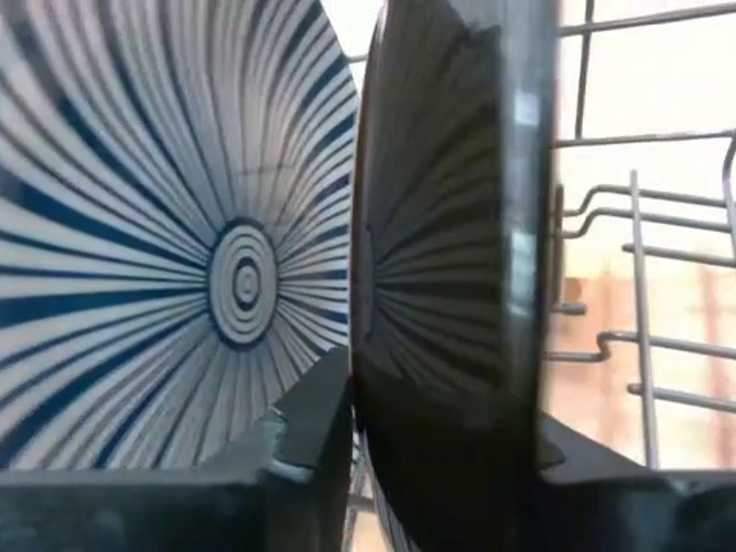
Find which of the surface at (x=39, y=100) and the surface at (x=266, y=315) lies farther from the camera. surface at (x=266, y=315)
How long would a straight line from the surface at (x=2, y=453) to the surface at (x=598, y=417) be in inches? No need to be exact. 9
How far is the surface at (x=687, y=181) away from the surface at (x=39, y=100) in inches? No need to be exact. 12
Estimate the distance between the camera and the surface at (x=687, y=181). (Unit: inches) No need to be exact. 11
the surface at (x=598, y=417) further than 6 inches from cam yes
For my depth test, please say which of the surface at (x=551, y=384) and the surface at (x=244, y=290) is the farther object. surface at (x=551, y=384)
Between the surface at (x=551, y=384) and the surface at (x=244, y=290), what's the distance in inches? No need to be exact. 6
